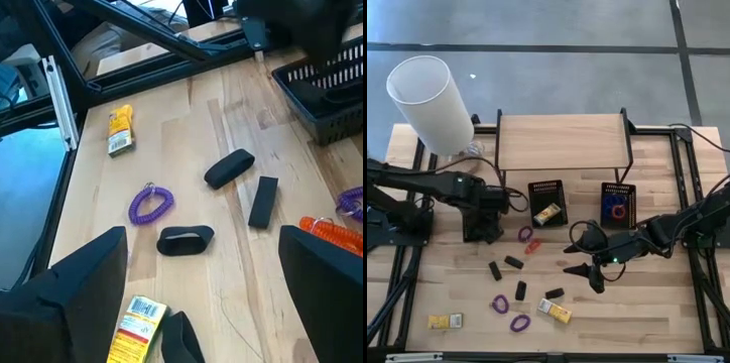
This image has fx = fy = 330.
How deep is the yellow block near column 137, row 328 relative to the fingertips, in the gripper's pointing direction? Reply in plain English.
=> Roughly 0.117 m.
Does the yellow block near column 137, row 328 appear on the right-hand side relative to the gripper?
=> no
